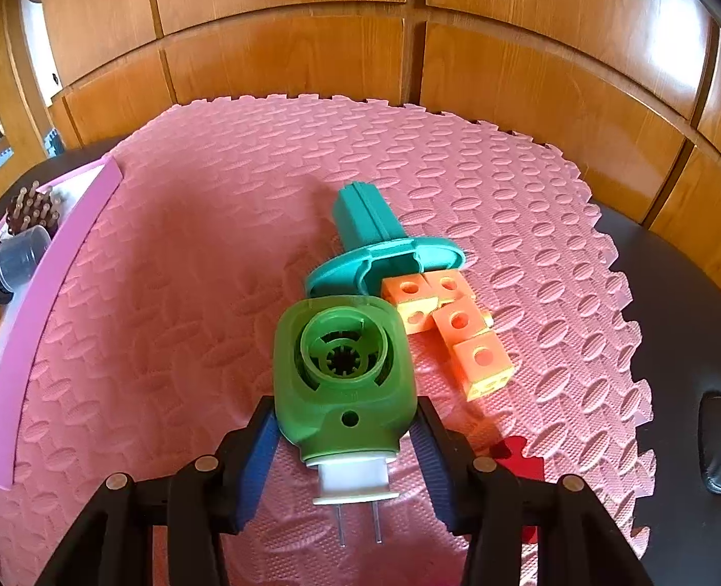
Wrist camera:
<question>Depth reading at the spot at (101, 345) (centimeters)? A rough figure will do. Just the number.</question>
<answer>13</answer>
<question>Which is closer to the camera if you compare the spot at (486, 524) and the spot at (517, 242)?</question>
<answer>spot at (486, 524)</answer>
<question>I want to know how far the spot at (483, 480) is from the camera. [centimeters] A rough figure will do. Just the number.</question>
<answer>6</answer>
